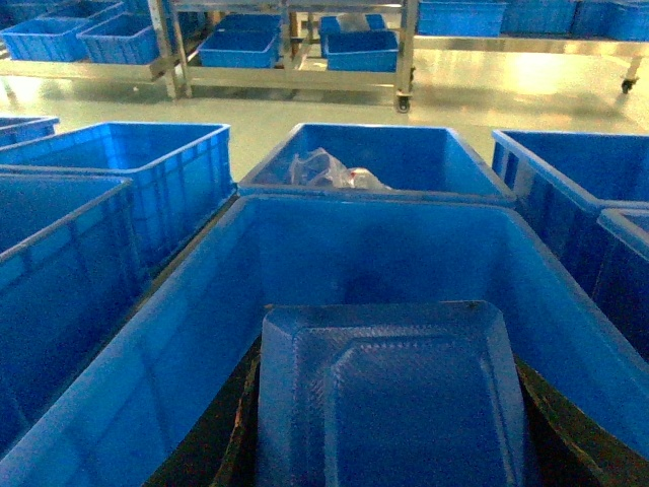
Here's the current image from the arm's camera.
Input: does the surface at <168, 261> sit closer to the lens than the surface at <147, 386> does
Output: No
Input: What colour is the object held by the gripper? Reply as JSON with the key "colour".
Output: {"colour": "blue"}
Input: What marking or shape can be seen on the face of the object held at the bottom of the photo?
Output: It has a raised or recessed panel outline with angled top corners.
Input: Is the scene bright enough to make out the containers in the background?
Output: Yes, the light is bright enough to see the containers in the background clearly.
